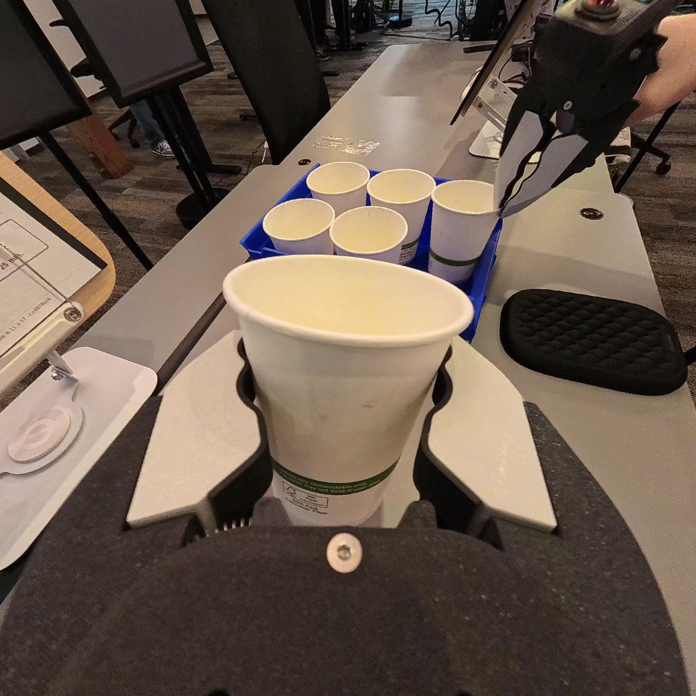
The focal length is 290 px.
How far into the scene is the spot at pixel [118, 359], counting from the camera? Approx. 39.6 centimeters
Can you estimate how far the spot at pixel [110, 364] is from the spot at pixel [624, 371]? Approx. 61.9 centimeters
the depth at the spot at pixel [52, 375]? Approx. 35.9 centimeters
